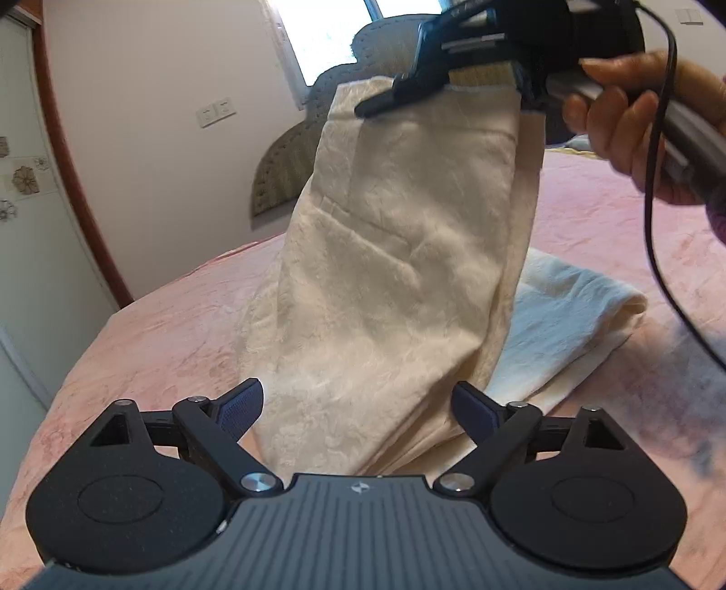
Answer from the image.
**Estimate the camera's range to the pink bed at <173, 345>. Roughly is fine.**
0.42 meters

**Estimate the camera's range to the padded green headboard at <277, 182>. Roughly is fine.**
1.42 meters

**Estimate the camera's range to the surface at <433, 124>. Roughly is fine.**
0.17 meters

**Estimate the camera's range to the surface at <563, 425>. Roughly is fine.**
0.08 meters

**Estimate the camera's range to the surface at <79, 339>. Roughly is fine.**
0.94 meters

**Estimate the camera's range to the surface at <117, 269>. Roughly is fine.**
1.35 meters

